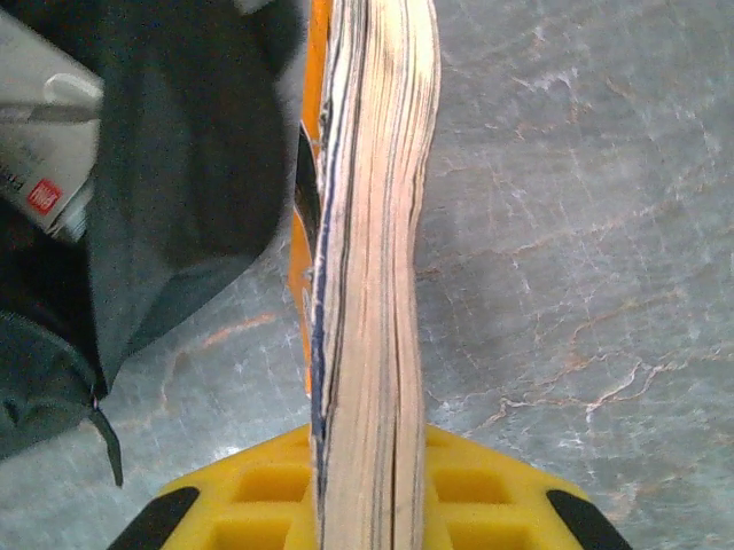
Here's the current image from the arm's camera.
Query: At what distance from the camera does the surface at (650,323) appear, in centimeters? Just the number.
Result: 25.0
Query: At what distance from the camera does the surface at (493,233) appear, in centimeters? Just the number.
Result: 26.6
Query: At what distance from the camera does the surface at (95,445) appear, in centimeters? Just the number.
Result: 31.9
